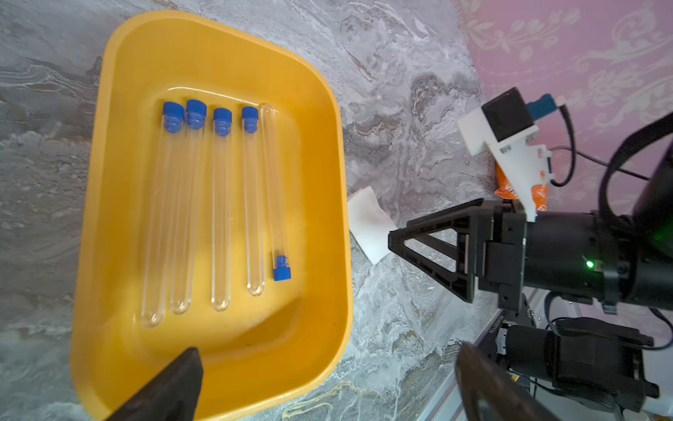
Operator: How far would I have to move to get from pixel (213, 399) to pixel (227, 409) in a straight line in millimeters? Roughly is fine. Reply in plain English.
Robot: A string stretched from pixel (213, 399) to pixel (227, 409) would measure 14 mm.
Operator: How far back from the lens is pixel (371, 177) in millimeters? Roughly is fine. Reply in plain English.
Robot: Measured from the camera, pixel (371, 177) is 330 mm away.
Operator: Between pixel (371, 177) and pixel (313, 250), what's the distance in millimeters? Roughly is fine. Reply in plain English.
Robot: As the crow flies, pixel (371, 177) to pixel (313, 250) is 130 mm.
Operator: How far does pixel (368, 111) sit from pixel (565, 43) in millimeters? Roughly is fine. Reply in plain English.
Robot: In the real scene, pixel (565, 43) and pixel (368, 111) are separated by 432 mm, point to point.
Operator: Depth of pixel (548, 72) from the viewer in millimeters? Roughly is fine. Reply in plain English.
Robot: Pixel (548, 72) lies at roughly 514 mm from the camera.
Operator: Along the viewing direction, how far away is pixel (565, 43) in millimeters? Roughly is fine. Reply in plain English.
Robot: The depth at pixel (565, 43) is 484 mm.
